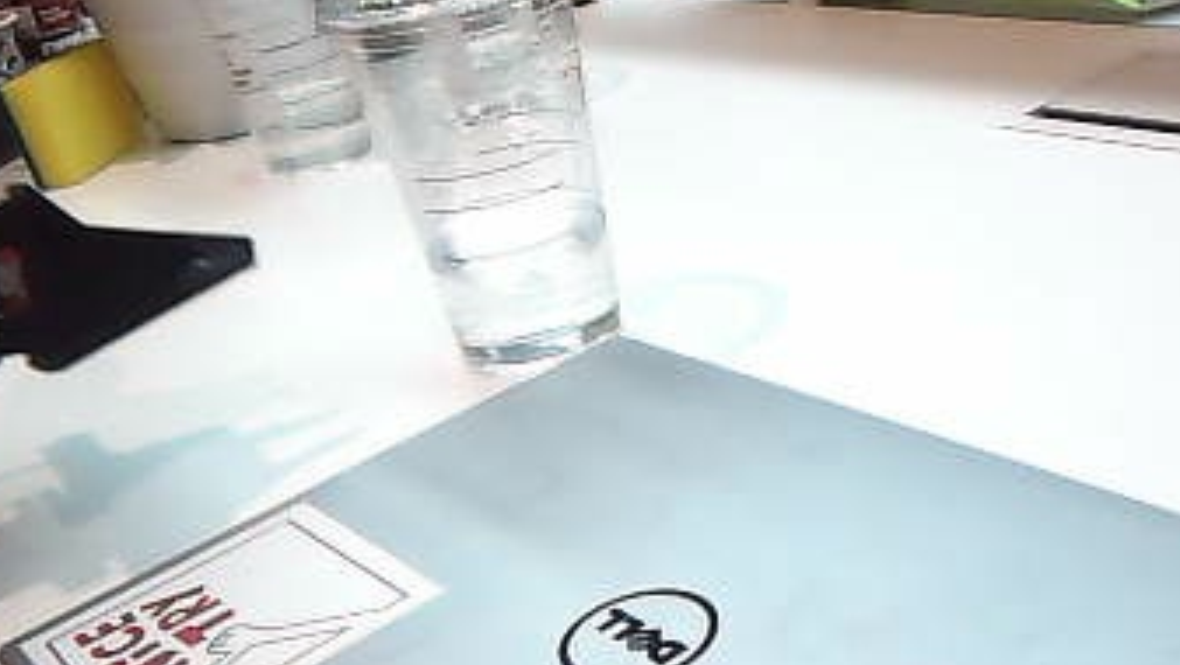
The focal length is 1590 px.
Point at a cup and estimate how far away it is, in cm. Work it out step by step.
Position in the image: (453, 33)
Opposite edges: (397, 171), (584, 101)
Apparent size = √((584 − 397)² + (171 − 101)²) = 200 px
True size ≈ 7.2 cm
Depth = focal length × true size ÷ apparent size = 1590 × 7.2 ÷ 200 = 57.2 cm
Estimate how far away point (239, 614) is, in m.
0.441
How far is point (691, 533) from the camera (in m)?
0.428
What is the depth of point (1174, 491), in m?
0.441
